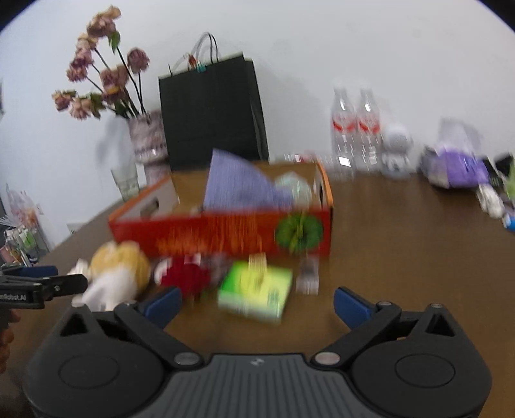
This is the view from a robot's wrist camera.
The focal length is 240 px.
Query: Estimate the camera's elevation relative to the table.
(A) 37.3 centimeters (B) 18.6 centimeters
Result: B
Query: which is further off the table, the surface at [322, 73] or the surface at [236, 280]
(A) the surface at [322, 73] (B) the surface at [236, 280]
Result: A
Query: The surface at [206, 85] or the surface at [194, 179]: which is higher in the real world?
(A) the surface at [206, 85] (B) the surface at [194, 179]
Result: A
